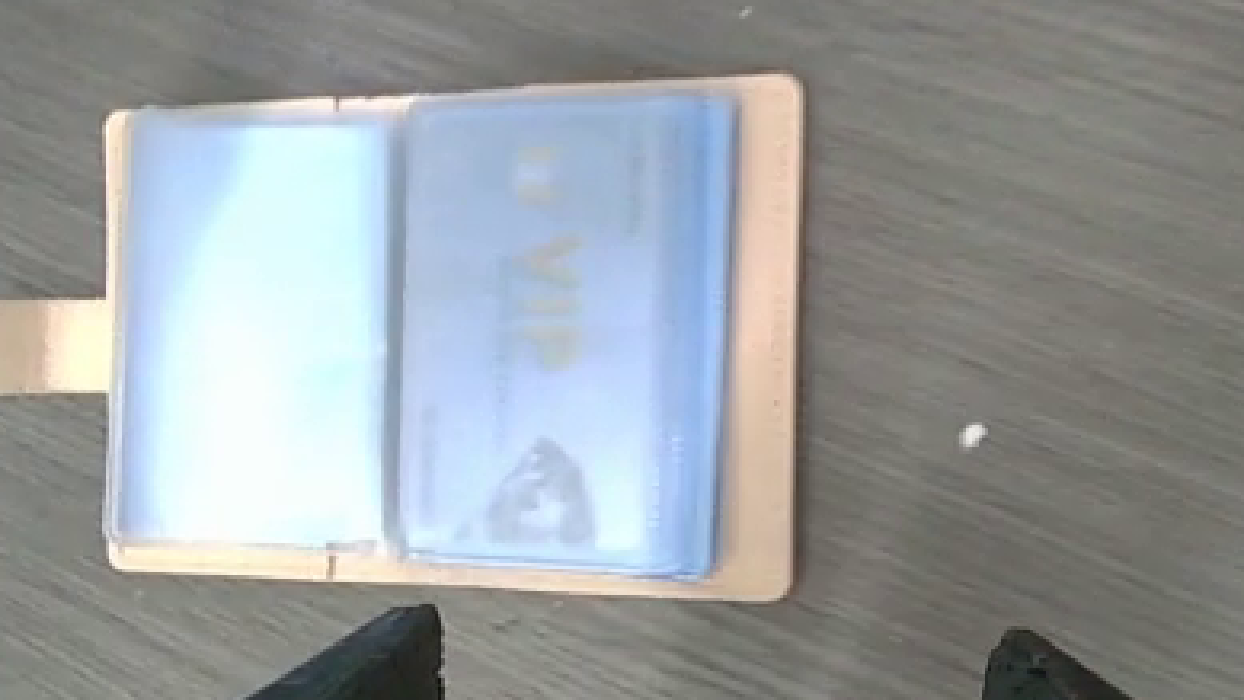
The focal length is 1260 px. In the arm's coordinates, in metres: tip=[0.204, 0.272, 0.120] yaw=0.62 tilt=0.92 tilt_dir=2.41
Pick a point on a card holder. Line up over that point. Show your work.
Card holder: pixel (215, 327)
Spot straight below the gripper: (858, 605)
Offset right in the image ~ -0.137 m
Offset up in the image ~ 0.057 m
Image right, in the arm's axes = (cos(yaw), sin(yaw)) = (cos(0.62), sin(0.62)) = (0.814, 0.581)
Image up, in the arm's axes = (-sin(yaw), cos(yaw)) = (-0.581, 0.814)
Move = offset right * image right + offset up * image up = -0.137 * (0.814, 0.581) + 0.057 * (-0.581, 0.814) = (-0.145, -0.033) m
New position = tip + move = (0.204, 0.272) + (-0.145, -0.033) = (0.059, 0.239) m
Length of the move = sqrt((-0.145)**2 + (-0.033)**2) = 0.149 m
Lined up to begin with (within 0.02 m)? 0.149 >= 0.02, so no
